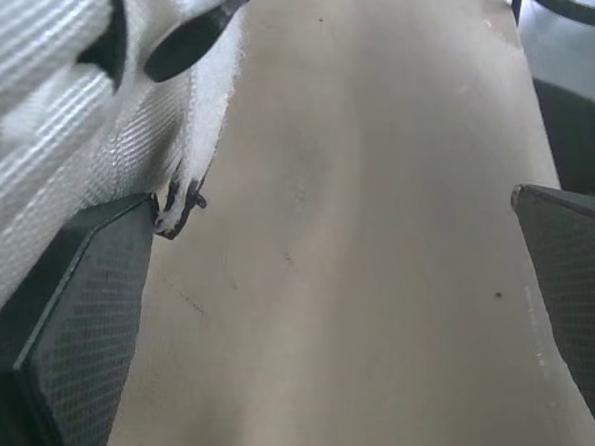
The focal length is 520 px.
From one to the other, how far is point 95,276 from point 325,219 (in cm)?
9.6

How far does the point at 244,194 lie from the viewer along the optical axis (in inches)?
5.90

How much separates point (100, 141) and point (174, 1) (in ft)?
0.07

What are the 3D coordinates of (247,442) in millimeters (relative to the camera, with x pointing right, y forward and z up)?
(-11, 118, -49)

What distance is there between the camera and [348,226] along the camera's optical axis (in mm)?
161

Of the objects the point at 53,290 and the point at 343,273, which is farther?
the point at 343,273

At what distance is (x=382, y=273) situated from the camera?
15.7 centimetres

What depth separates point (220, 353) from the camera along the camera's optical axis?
0.409 ft

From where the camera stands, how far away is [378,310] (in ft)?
0.49

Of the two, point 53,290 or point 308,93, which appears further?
point 308,93

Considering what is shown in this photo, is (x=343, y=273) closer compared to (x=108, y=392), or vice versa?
(x=108, y=392)

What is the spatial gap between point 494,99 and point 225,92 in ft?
0.59

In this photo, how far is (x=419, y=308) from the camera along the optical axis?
0.16 metres

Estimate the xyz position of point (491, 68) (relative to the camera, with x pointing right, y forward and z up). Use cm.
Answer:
(9.7, 25.3, 7.7)

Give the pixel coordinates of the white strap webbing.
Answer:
(3, 42)

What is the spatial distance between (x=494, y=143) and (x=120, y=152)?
0.18 meters

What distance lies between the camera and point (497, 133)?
224 mm

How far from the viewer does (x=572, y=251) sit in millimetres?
82
